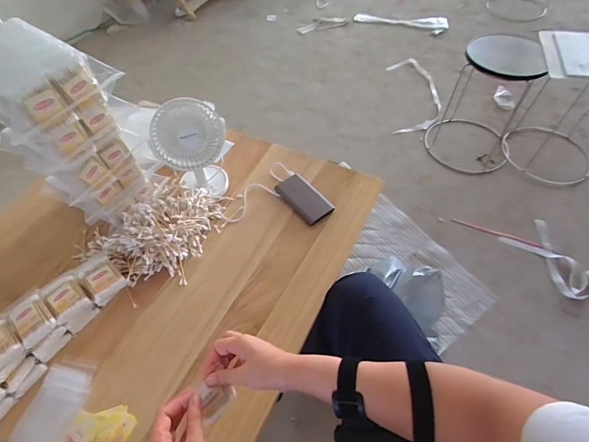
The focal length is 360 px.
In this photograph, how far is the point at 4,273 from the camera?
71.2cm

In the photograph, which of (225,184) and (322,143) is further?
(322,143)

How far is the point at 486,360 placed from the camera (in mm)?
1120

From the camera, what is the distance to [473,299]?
1.182 meters

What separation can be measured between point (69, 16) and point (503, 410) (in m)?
2.850

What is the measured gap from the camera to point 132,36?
224.3cm

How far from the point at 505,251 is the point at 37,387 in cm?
136.0

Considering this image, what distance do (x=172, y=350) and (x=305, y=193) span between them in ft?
1.370

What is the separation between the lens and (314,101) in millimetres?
1788

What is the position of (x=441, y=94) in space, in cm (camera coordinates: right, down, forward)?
(78.2, -67.5, 193.0)

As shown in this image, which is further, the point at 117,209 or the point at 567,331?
the point at 567,331

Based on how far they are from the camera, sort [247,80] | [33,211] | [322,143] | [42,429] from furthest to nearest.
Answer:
[247,80], [322,143], [33,211], [42,429]

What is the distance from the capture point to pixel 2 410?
0.553 meters

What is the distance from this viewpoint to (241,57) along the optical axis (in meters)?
2.097

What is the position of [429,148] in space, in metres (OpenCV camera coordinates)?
(0.611, -0.328, 1.640)

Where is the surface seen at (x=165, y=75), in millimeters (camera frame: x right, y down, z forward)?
(-751, -842, 2031)

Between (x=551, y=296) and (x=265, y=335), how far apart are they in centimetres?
100.7

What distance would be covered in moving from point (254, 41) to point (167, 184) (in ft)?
5.712

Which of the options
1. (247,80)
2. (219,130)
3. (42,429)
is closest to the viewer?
(42,429)

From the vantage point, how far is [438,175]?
1382 mm

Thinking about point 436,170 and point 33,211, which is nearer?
point 33,211

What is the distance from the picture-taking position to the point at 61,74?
1.605ft

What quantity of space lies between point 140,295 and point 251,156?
1.352ft
